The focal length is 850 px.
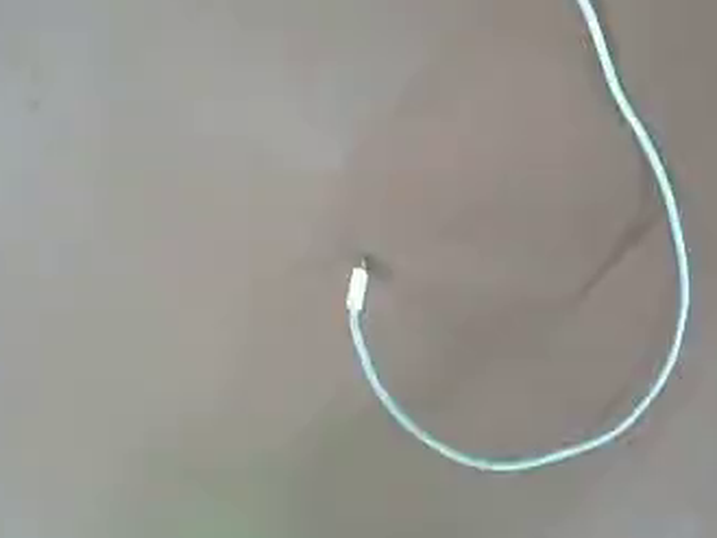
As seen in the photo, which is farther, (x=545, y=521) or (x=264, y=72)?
(x=545, y=521)

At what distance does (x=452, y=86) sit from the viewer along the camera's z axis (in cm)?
34.3

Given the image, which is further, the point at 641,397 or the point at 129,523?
the point at 129,523

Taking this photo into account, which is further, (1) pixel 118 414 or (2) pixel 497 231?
(1) pixel 118 414

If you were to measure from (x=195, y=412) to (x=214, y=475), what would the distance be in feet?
0.140

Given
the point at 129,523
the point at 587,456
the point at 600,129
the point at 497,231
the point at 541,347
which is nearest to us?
the point at 600,129

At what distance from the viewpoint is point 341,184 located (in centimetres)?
37.0

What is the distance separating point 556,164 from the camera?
35.3cm

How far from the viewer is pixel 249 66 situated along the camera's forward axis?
35.1cm

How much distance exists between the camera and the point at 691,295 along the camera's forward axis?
0.374 meters

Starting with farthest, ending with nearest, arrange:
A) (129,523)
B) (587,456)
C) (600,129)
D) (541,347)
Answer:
1. (129,523)
2. (587,456)
3. (541,347)
4. (600,129)

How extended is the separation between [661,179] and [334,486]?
23.5 centimetres

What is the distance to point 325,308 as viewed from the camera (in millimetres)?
401

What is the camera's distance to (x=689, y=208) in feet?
1.163

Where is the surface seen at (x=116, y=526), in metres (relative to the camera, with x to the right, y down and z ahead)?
(-0.132, 0.143, 0.486)

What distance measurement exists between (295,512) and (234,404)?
7.9cm

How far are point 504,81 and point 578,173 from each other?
51 mm

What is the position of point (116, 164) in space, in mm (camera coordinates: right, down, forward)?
(-100, -43, 379)

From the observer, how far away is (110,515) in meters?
0.482

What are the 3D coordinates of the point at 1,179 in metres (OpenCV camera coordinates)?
(-0.149, -0.037, 0.389)

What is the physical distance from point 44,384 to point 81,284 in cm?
6.5

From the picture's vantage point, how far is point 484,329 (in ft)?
1.302

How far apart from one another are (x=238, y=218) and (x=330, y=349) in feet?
0.252
